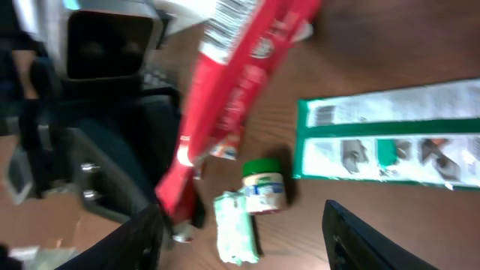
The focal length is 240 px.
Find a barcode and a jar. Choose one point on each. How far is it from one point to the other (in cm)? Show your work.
Barcode: pixel (324, 112), depth ≈ 40.0 cm
Jar: pixel (264, 188), depth ≈ 38.2 cm
Difference across the image ≈ 15.8 cm
Depth difference = 40.0 - 38.2 = 1.8 cm
Distance = √(difference across the image² + depth difference²) = √(15.8² + 1.8²) = 15.9 cm
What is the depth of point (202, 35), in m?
0.708
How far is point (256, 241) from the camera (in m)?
0.437
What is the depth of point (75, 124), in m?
0.128
